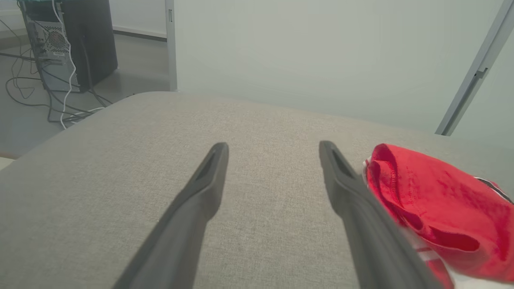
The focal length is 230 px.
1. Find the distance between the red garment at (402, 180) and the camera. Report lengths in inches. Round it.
10 in
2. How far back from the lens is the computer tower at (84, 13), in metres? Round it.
1.06 m
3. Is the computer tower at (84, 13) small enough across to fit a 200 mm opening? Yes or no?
no
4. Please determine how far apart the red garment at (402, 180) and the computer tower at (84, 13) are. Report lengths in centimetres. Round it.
149 cm
